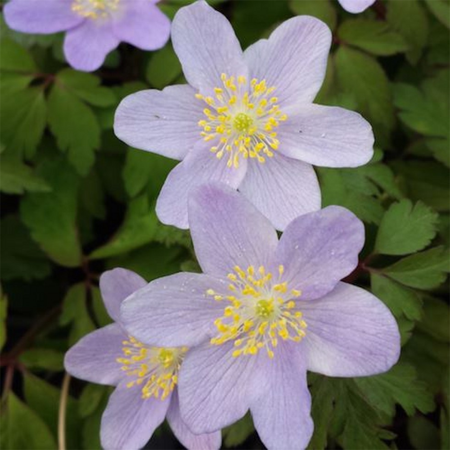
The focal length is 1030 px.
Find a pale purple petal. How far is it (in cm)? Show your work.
Location: (174, 310)
Endpoints: (123, 322), (225, 291)
Size in the image = sqrt((225 - 123)^2 + (322 - 291)^2) = 107 px
Actual size: about 1.5 cm
Distance = focal length * actual size / size in the image = 1030 * 1.5 / 107 = 14.4 cm
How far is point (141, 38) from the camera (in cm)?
17.7
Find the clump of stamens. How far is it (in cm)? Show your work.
Location: (258, 312)
Endpoints: (206, 293), (305, 327)
Size in the image = sqrt((305 - 206)^2 + (327 - 293)^2) = 105 px
Actual size: about 1.5 cm
Distance = focal length * actual size / size in the image = 1030 * 1.5 / 105 = 14.7 cm
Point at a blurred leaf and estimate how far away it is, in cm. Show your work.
Location: (55, 213)
Endpoints: (51, 160), (59, 263)
Size in the image = sqrt((59 - 51)^2 + (263 - 160)^2) = 103 px
Actual size: about 1.9 cm
Distance = focal length * actual size / size in the image = 1030 * 1.9 / 103 = 19.0 cm
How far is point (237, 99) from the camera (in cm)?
16.0
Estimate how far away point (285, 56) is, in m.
0.15
